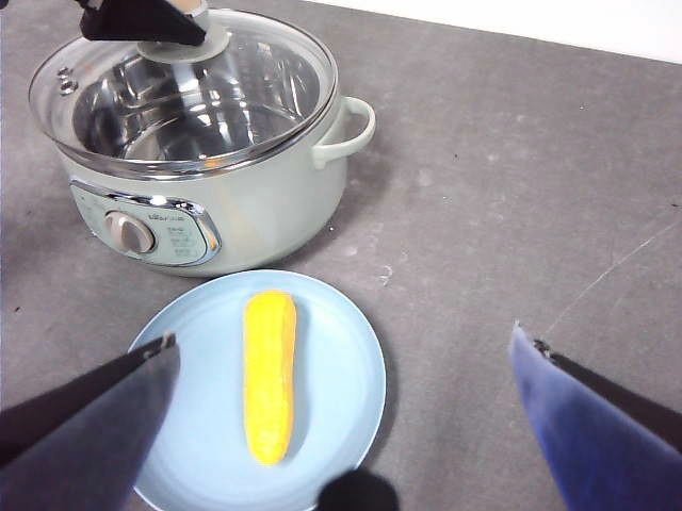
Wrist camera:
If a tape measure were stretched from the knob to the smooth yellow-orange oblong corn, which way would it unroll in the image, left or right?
right
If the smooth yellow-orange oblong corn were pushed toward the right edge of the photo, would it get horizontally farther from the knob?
yes
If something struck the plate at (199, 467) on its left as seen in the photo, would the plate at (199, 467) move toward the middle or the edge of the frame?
the middle
